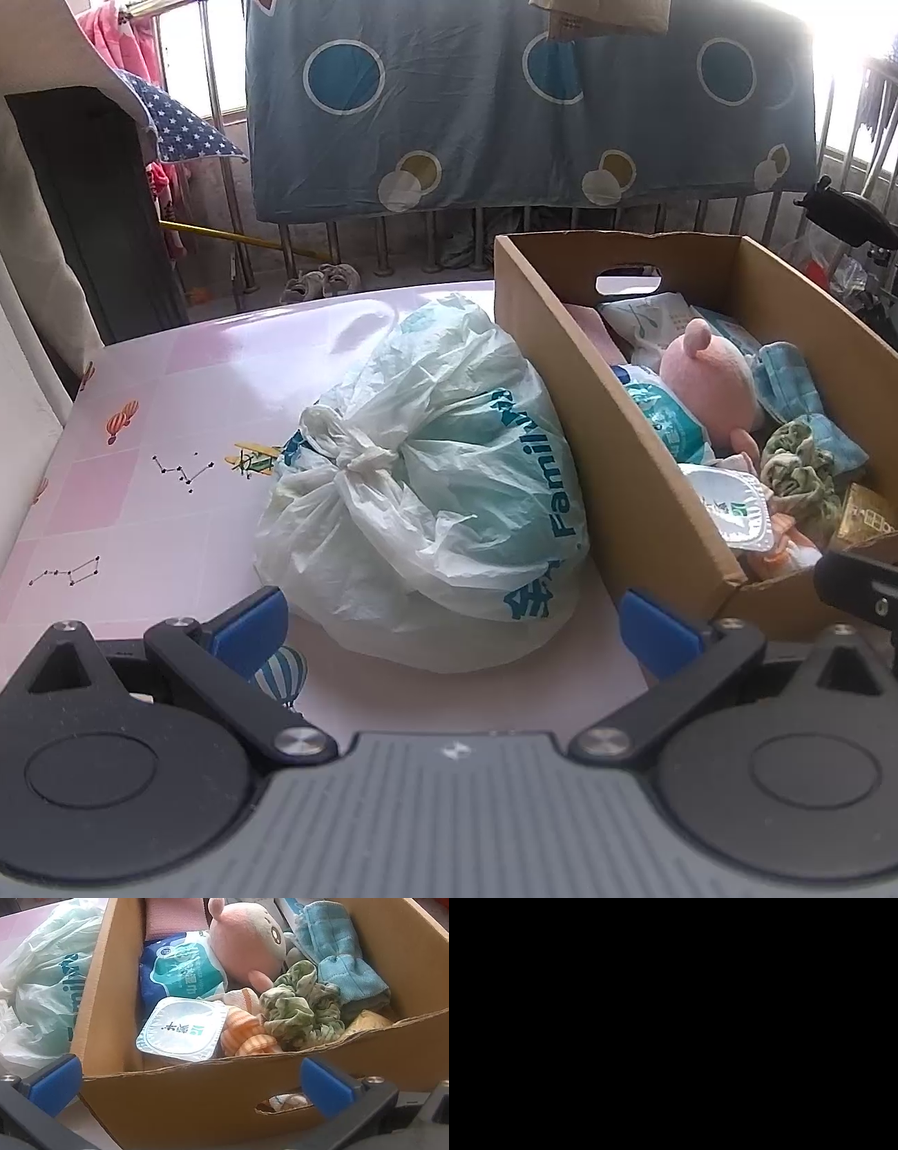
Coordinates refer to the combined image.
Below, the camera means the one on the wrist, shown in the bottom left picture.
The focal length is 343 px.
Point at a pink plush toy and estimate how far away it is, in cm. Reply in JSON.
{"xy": [249, 936], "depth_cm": 32.1}
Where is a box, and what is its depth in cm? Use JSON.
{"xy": [415, 955], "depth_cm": 25.6}
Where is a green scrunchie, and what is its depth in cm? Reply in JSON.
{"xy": [300, 1005], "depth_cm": 28.0}
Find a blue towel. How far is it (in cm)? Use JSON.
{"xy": [341, 955], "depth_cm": 32.6}
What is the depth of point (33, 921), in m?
0.646
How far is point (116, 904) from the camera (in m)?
0.325
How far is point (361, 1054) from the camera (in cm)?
16.1
